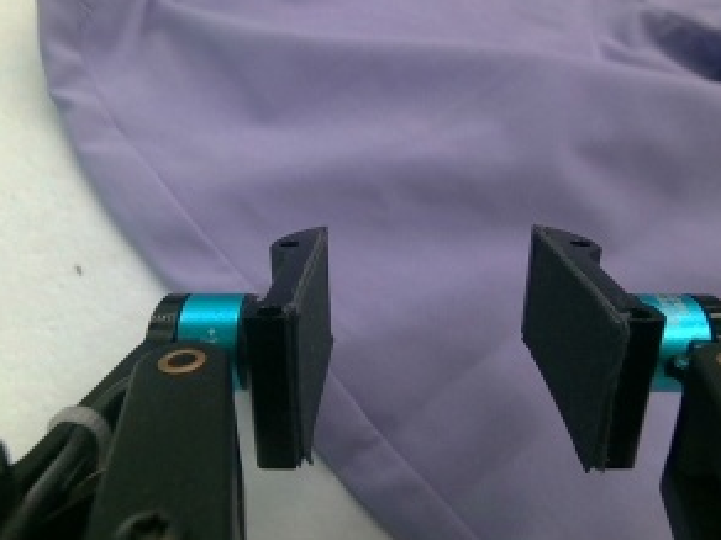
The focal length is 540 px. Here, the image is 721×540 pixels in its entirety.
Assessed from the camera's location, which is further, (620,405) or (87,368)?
(87,368)

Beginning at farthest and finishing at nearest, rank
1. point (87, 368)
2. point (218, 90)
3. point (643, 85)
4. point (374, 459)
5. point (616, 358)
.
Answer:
point (643, 85) → point (218, 90) → point (87, 368) → point (374, 459) → point (616, 358)

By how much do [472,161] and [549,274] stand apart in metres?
0.07

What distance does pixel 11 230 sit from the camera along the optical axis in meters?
0.13

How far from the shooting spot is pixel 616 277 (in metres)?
0.13

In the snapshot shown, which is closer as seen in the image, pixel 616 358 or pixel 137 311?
pixel 616 358

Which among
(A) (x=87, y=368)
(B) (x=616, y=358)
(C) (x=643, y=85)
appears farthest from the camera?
(C) (x=643, y=85)

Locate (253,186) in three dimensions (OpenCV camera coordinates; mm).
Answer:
(-26, -21, 133)

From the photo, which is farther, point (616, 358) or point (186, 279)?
point (186, 279)

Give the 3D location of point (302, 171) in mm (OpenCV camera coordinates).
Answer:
(-15, -25, 138)

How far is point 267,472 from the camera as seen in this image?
0.344 feet

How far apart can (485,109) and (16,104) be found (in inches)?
5.39

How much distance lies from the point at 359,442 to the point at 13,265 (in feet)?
0.30

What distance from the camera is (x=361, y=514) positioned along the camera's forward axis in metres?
0.10

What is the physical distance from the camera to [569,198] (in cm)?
14.8

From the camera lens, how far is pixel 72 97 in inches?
5.86

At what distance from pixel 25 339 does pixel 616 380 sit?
11.6 centimetres

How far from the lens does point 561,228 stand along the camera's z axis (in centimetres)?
14.1

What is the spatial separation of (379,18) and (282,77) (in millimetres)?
50

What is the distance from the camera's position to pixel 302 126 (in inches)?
6.05

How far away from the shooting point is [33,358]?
11.5cm

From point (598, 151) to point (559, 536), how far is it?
117mm

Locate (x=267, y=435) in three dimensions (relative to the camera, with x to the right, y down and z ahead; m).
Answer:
(-0.013, 0.023, 0.075)
